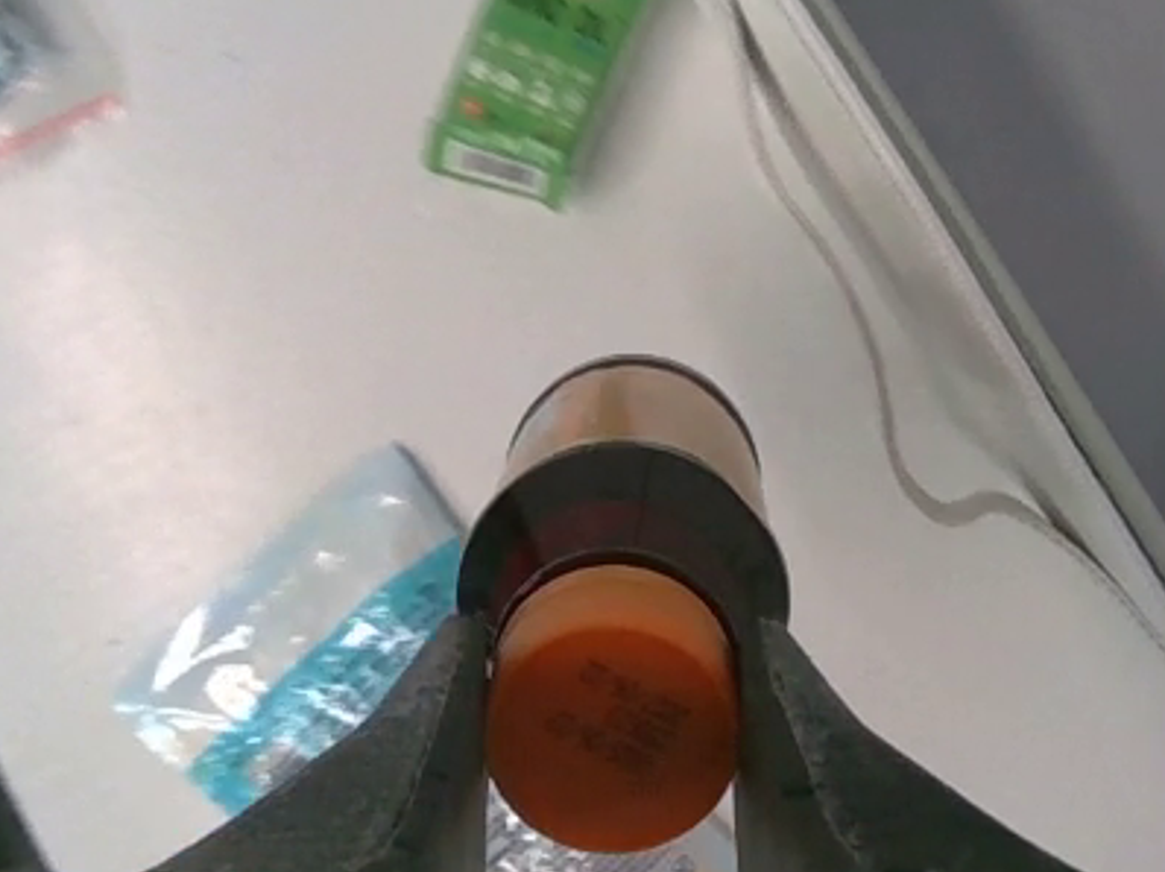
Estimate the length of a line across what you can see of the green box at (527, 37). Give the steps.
Real size ≈ 3.3 cm
Endpoints: (477, 15), (614, 76)
Apparent size = √((614 - 477)² + (76 - 15)²) = 150 px
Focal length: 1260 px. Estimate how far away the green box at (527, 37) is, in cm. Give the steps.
Distance = focal length · real size / apparent size = 1260 · 3.3 / 150 = 27.7 cm
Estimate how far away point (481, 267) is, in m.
0.301
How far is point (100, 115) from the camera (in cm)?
30.2
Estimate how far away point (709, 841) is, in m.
0.307
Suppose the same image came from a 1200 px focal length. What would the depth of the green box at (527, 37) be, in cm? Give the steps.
Distance = focal length · real size / apparent size = 1200 · 3.3 / 150 = 26.4 cm
